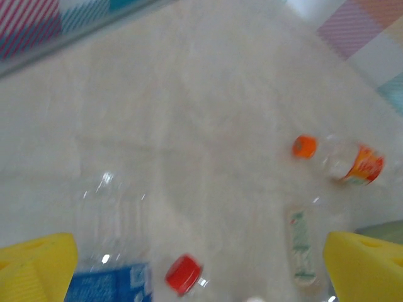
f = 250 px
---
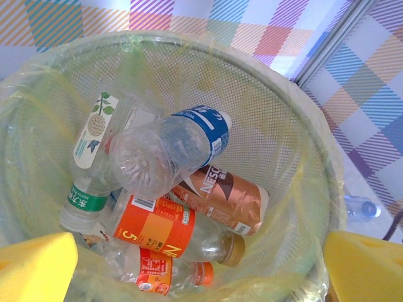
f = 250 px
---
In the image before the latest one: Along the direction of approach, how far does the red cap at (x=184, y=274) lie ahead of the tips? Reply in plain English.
About 6.9cm, forward only.
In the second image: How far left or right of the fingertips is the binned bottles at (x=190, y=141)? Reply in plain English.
Just about 0.8cm to the left.
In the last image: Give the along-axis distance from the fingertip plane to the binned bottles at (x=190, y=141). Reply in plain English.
It's 14.4cm.
